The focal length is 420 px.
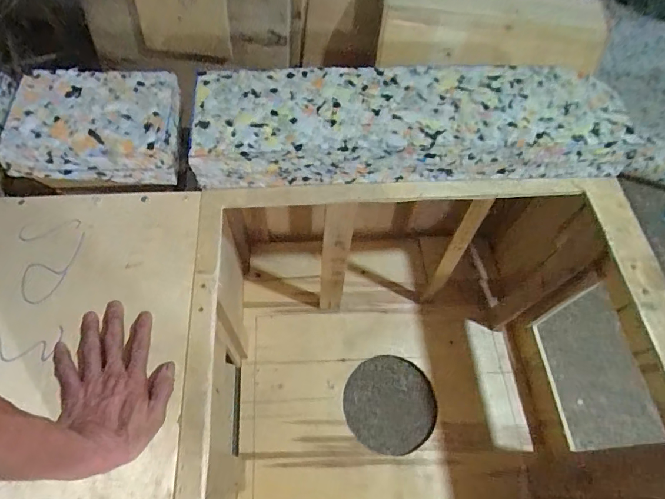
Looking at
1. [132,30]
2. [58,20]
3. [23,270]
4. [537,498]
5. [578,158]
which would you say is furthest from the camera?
[58,20]

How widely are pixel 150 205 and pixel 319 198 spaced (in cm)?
24.4

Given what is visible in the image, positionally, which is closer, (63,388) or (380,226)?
(63,388)

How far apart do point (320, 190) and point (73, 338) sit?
1.227ft

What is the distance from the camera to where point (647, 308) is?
575mm

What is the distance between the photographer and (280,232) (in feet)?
3.575

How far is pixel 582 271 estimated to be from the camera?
2.377 feet

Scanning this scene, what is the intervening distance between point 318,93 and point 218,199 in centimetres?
21.6

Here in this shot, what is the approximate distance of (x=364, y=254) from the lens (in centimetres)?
111.6

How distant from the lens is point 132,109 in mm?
594

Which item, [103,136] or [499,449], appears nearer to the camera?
[103,136]

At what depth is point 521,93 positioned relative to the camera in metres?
0.658

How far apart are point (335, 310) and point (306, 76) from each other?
56.9 cm

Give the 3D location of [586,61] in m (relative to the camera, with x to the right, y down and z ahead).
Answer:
(0.530, -0.392, 0.878)

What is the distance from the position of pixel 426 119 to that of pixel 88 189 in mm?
512

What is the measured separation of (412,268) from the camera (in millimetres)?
1110

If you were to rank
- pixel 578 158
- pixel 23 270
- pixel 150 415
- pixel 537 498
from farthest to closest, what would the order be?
pixel 537 498 > pixel 578 158 > pixel 23 270 > pixel 150 415

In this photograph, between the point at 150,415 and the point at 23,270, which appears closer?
the point at 150,415

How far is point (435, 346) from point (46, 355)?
0.786 m

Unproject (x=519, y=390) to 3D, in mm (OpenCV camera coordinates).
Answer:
(435, 327, 977)

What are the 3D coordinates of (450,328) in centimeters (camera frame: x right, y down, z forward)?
(29.1, 19.5, 103.9)

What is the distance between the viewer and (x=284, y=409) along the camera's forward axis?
2.988 ft

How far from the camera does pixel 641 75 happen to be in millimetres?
1411
